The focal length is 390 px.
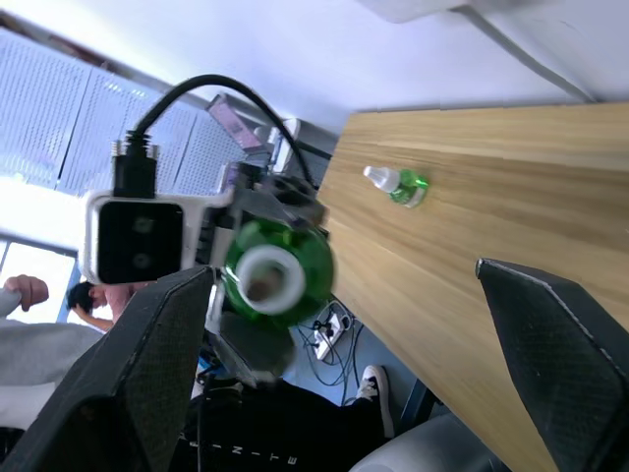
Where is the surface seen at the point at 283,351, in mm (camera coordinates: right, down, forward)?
(-11, 42, 137)

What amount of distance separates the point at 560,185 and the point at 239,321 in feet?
1.08

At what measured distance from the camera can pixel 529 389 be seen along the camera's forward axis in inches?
3.19

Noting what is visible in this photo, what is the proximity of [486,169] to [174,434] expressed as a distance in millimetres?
431

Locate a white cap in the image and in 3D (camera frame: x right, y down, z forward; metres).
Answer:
[381,178], at (0.082, -0.067, 0.470)

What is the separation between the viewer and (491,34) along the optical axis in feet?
1.00

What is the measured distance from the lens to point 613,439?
0.198ft

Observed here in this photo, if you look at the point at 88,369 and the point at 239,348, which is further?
the point at 239,348

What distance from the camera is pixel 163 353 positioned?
0.232 feet

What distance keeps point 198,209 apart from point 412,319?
1.092 feet

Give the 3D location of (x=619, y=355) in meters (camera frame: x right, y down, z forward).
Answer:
(0.048, 0.019, 0.060)

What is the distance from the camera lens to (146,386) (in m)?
0.06

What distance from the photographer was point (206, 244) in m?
0.20

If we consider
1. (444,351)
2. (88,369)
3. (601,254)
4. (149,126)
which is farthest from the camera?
(444,351)

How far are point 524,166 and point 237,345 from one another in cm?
36.3

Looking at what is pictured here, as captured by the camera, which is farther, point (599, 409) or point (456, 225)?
point (456, 225)

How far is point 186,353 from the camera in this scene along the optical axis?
84mm

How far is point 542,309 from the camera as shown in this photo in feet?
0.25
